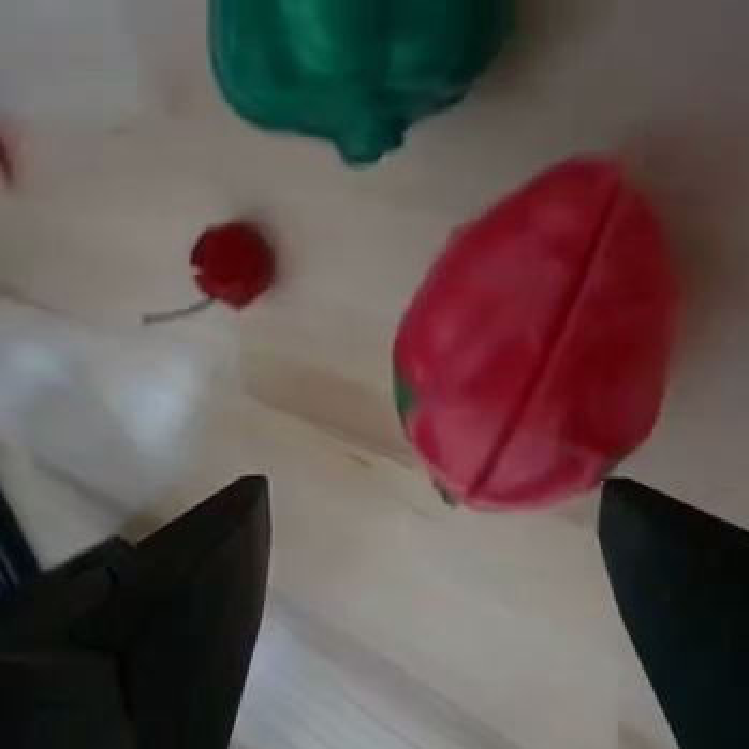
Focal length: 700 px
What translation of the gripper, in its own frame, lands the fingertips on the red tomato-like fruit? 1.3 cm right, 2.8 cm up and 0.4 cm forward in the gripper frame.
